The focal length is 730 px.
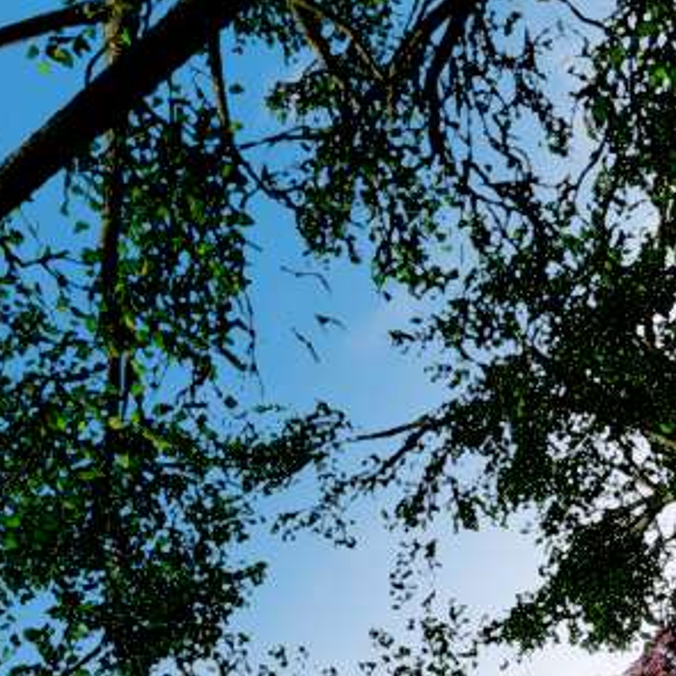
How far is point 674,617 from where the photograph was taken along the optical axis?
40309 mm

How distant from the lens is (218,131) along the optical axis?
6.48 metres

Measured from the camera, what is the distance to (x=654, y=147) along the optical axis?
597 cm

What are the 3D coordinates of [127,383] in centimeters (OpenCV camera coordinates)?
(-234, 61, 908)

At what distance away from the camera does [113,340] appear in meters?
4.63

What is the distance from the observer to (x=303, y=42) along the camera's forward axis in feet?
43.6

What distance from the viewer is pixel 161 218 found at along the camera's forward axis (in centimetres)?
617

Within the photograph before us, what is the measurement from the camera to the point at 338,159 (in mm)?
13504

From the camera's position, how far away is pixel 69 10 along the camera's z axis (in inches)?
290

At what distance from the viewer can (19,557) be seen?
5.26m

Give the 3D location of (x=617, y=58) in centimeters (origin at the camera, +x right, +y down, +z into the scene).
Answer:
(194, -187, 497)

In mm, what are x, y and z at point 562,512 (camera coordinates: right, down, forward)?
(8944, 6906, 27178)
